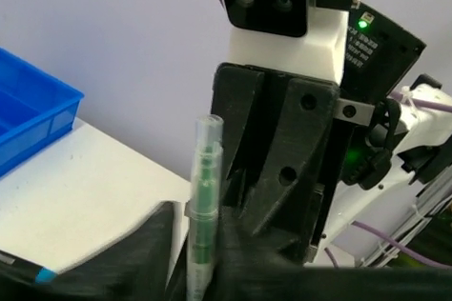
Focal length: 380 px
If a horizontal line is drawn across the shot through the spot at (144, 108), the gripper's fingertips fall below it.
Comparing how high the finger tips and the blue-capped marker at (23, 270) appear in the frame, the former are higher.
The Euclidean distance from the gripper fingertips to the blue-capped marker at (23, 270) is 40 cm.
